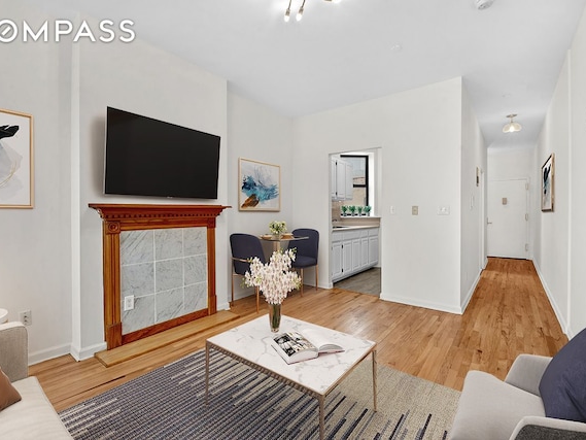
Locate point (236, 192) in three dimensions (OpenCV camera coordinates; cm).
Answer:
(-75, -37, 403)

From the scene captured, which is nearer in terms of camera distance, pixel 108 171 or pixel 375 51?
pixel 108 171

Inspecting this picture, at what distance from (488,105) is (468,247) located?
2.09 meters

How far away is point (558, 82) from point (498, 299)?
267cm

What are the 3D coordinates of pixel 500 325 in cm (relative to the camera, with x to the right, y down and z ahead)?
(210, 107, 326)

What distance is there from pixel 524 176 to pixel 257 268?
8.08 meters

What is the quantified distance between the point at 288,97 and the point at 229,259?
2262 mm

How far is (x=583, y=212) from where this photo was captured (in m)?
2.40

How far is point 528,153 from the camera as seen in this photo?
752 cm

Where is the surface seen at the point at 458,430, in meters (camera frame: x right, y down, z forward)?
(0.59, 0.75, 1.13)

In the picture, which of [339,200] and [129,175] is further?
[339,200]

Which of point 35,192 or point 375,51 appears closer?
point 35,192

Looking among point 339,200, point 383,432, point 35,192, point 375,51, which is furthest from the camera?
point 339,200

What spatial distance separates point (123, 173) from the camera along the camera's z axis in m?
2.54

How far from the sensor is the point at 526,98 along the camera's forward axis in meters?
4.25

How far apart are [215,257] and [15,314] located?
1729mm

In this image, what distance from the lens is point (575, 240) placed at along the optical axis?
2.72 m

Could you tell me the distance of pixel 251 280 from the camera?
1.90 m

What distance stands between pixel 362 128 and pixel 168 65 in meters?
2.54

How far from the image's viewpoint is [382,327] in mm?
3163

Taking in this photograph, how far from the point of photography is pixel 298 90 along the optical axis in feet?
12.6

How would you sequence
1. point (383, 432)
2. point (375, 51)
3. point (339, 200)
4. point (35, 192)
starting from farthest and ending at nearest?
point (339, 200) → point (375, 51) → point (35, 192) → point (383, 432)

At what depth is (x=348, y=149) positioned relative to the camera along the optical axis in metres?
4.39
